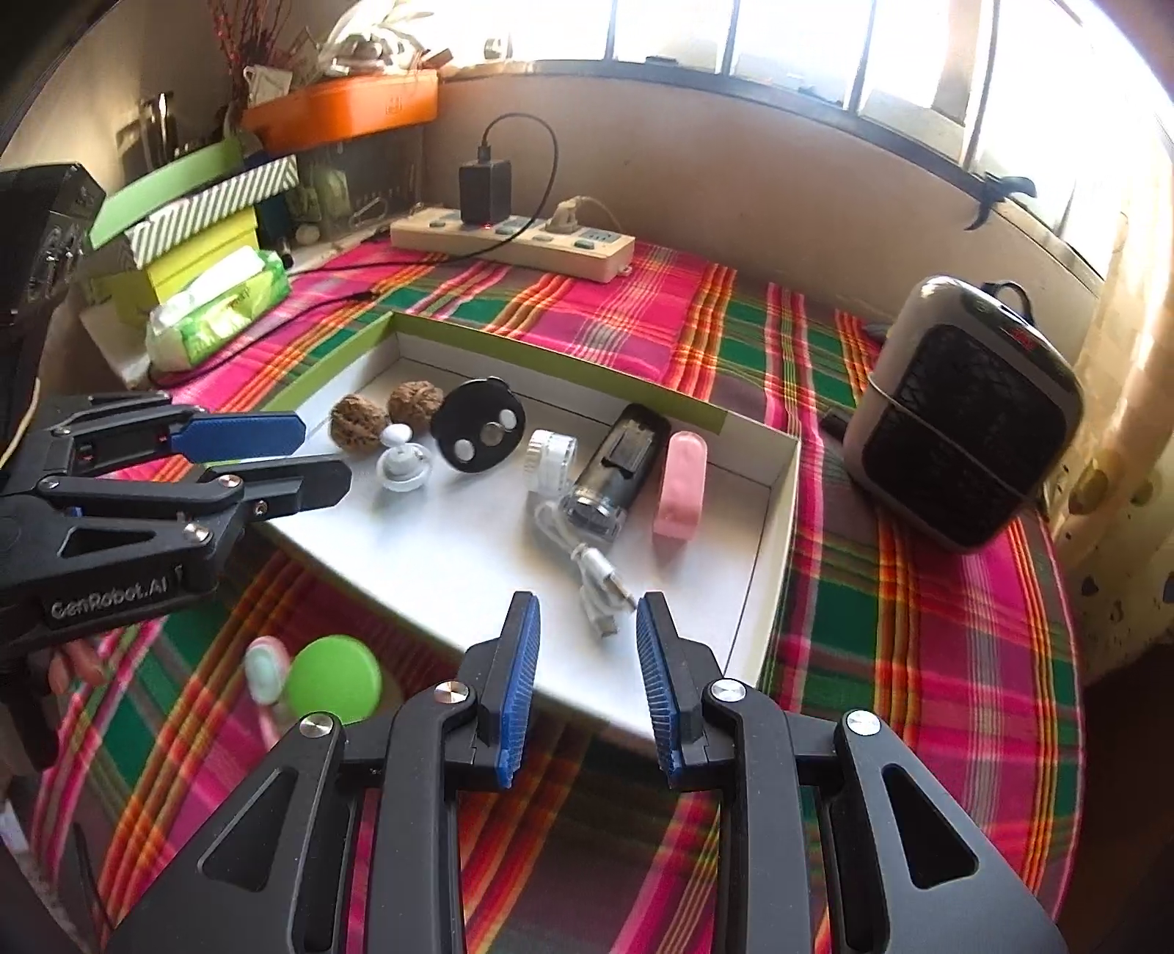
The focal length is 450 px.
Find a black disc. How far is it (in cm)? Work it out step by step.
Location: (479, 425)
Opposite edges: (454, 389), (502, 461)
Span in the image = √((502 - 454)² + (461 - 389)²) = 87 px
Physical span ≈ 4.0 cm
Depth = focal length · physical span / span in the image = 450 · 4.0 / 87 = 20.7 cm
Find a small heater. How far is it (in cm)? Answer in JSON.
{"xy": [962, 410], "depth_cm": 15.3}
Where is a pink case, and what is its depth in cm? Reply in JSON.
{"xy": [680, 475], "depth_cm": 18.4}
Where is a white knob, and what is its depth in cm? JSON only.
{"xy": [402, 461], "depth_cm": 18.4}
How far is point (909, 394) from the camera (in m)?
0.171
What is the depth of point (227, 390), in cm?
24.1
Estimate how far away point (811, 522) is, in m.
0.207
